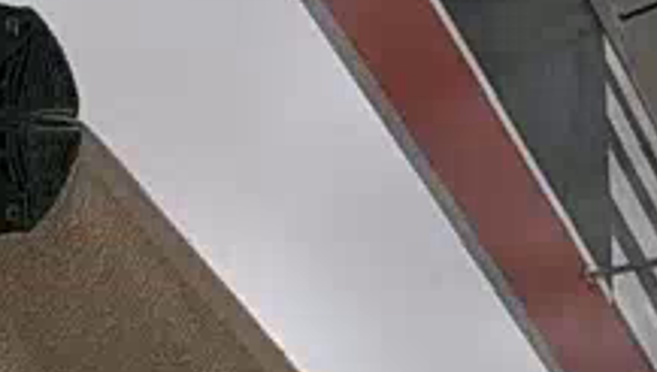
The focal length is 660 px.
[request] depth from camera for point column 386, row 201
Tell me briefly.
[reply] Close to 475 millimeters.
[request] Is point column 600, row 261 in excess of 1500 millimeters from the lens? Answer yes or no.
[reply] Yes.
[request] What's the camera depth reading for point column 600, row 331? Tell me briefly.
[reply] Around 3475 millimeters.
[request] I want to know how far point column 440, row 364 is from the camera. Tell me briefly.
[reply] 473 millimeters or so.
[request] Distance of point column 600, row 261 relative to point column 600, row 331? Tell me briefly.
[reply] Approximately 471 millimeters.
